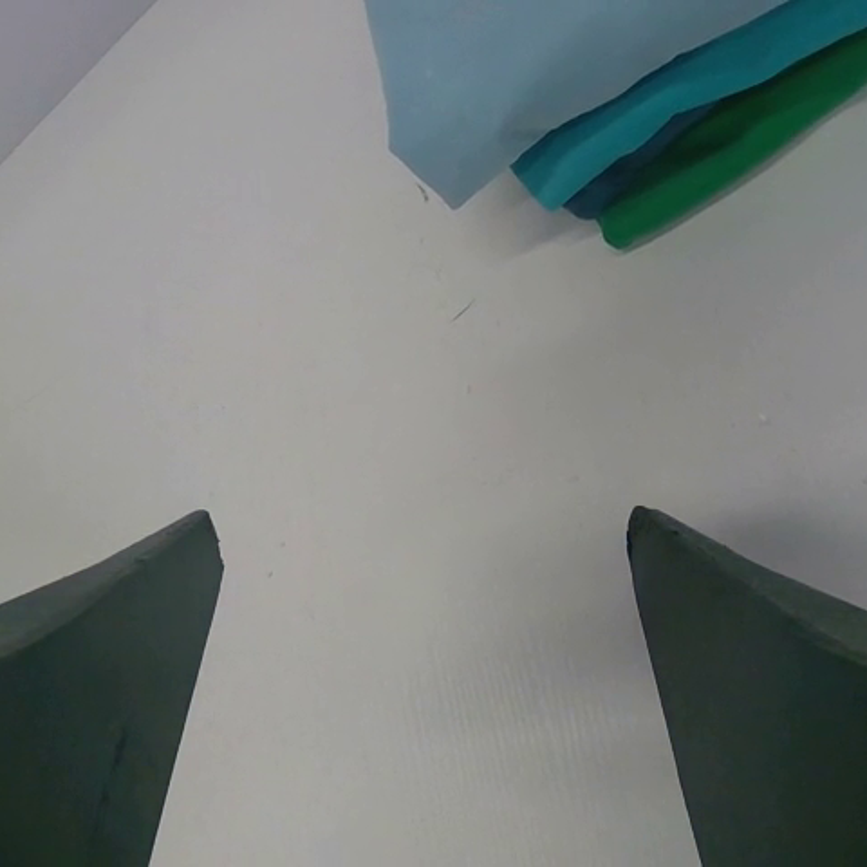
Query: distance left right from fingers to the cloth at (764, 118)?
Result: 11.1 cm to the right
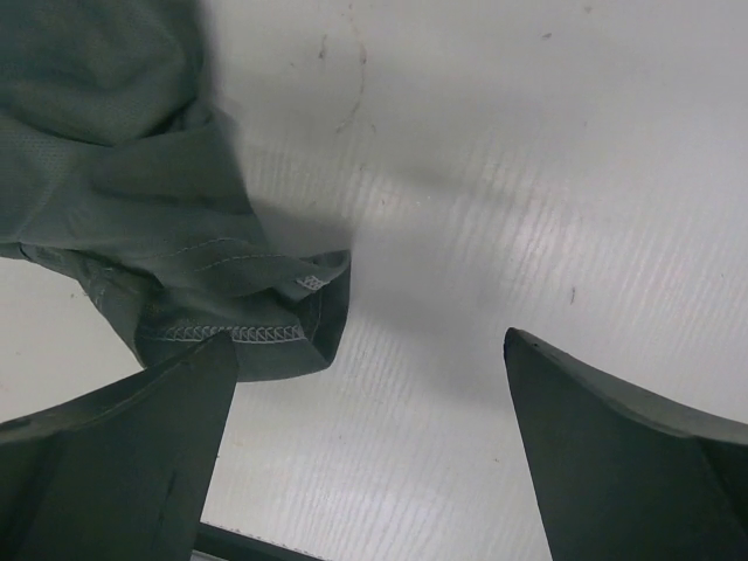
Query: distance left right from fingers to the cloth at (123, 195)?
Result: 8.4 cm to the left
